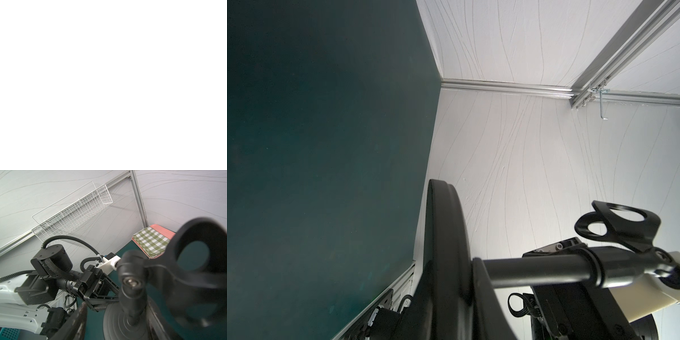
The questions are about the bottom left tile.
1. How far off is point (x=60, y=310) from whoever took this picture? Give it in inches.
15.3 in or so.
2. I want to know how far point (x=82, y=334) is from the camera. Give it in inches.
Maybe 3.4 in.
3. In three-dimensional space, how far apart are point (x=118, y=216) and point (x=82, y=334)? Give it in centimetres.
I get 69.4 cm.
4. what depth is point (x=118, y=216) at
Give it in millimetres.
About 692 mm.
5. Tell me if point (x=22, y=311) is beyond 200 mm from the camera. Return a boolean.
true
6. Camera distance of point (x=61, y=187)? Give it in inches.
It's roughly 19.7 in from the lens.
